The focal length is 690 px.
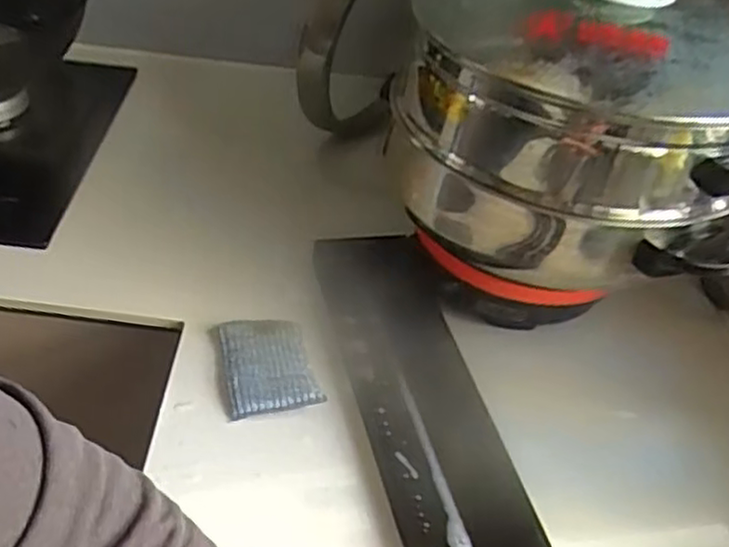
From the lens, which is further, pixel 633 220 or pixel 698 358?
pixel 698 358

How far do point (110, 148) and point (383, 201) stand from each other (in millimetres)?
460

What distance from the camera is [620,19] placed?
2.036 ft

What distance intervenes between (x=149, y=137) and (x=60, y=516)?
943 millimetres

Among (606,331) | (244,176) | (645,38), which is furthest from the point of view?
(244,176)

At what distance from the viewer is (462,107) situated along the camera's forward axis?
0.635 m

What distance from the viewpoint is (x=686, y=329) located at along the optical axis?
811 millimetres

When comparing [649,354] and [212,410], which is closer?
[212,410]

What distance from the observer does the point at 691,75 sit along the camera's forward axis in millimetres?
585

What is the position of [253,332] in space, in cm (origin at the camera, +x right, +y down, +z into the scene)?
(-11.6, 6.2, 69.8)

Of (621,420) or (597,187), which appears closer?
(597,187)

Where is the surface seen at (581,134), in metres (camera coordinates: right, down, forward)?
(0.167, -0.106, 0.603)

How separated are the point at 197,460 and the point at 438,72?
0.396 meters

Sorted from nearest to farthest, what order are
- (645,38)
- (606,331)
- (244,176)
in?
(645,38) → (606,331) → (244,176)

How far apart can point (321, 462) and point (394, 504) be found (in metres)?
0.073

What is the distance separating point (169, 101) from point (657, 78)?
2.533 feet

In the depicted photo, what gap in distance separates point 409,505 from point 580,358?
30.5cm

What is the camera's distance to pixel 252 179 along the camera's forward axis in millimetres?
1051

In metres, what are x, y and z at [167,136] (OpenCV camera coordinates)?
(-0.313, -0.212, 1.095)

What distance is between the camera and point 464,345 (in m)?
0.788

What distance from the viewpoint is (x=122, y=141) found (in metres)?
1.093

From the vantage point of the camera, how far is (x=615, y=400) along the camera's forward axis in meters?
0.813

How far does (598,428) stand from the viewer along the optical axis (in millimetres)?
817
